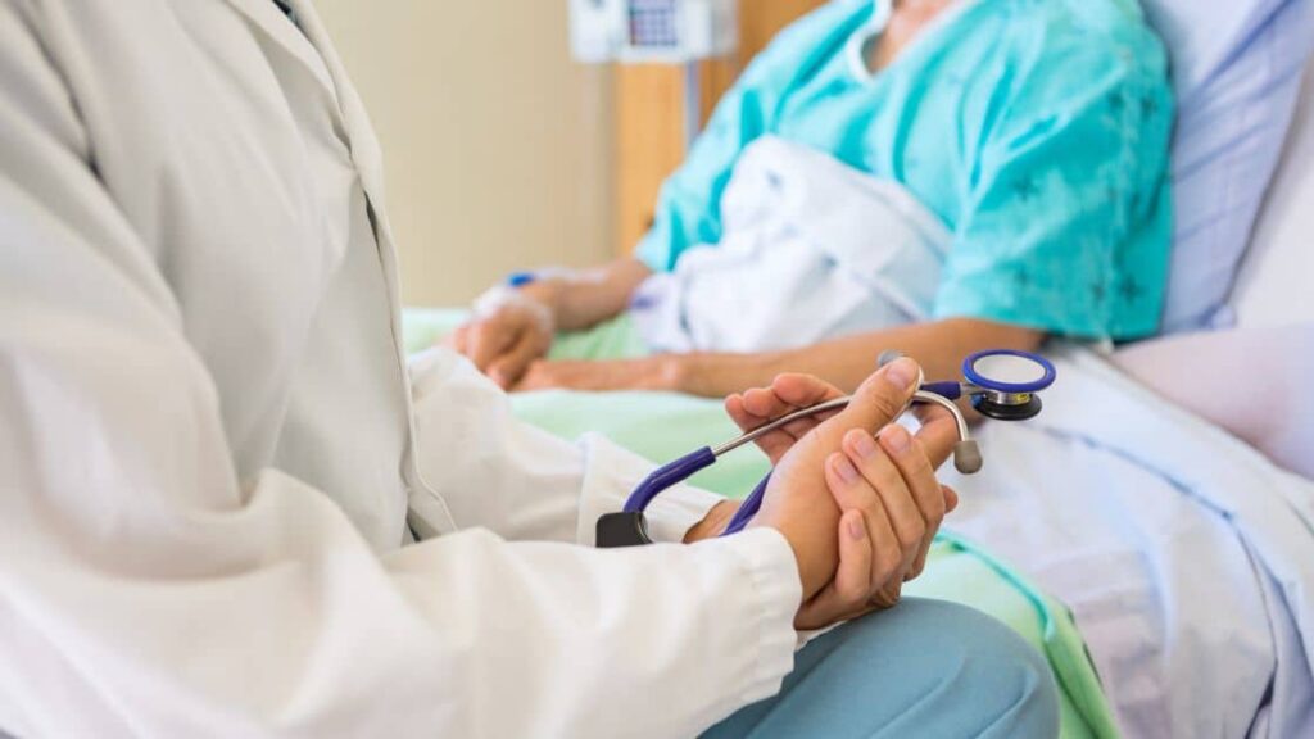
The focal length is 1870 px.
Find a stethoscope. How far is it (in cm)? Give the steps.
Location: (983, 389)
Edge pixels: (601, 520), (1054, 370)
Apparent span = √((1054 - 601)² + (520 - 370)²) = 477 px
Real span ≈ 24.0 cm
Depth = focal length · real span / apparent span = 1870 · 24.0 / 477 = 94.1 cm
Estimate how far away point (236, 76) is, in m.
0.810
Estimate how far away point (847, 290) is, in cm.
132.8
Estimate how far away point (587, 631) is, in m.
0.811
